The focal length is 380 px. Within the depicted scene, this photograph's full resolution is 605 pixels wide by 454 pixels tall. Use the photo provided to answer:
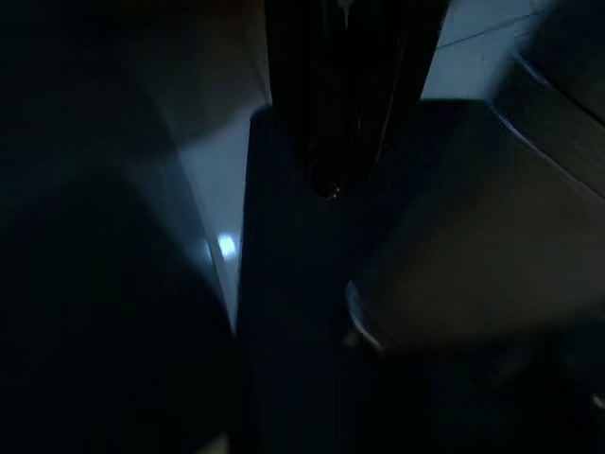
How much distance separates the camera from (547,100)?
96 mm

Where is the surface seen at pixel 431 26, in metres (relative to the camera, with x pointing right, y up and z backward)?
(0.023, 0.036, -0.065)

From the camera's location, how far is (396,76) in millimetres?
69

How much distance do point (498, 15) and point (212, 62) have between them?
0.665m

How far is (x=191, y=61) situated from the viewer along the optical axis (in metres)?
0.849

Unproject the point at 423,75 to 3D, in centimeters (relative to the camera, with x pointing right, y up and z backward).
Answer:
(2.3, 3.1, -7.1)

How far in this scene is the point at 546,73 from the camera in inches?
3.72

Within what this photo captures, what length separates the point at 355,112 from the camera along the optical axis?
0.245 ft

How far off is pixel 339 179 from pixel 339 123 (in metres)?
0.019

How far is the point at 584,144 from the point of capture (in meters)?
0.095

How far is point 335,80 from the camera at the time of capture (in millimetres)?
69

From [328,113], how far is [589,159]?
0.072 meters

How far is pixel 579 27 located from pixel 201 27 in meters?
0.903

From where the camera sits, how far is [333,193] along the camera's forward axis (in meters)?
0.105

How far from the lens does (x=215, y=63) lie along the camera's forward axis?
85.7 cm

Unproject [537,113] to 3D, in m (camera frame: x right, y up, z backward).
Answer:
(0.063, 0.032, -0.098)

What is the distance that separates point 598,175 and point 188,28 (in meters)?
0.913
